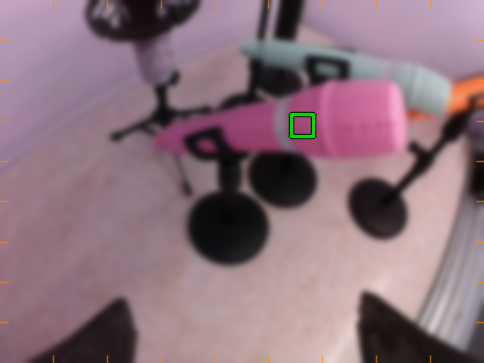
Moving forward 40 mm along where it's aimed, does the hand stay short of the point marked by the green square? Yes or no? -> yes
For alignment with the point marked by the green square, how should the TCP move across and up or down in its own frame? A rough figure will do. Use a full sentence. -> For a straight-on approach to the point marked by the green square, shift the end effector 30 mm to the right and 54 mm up.
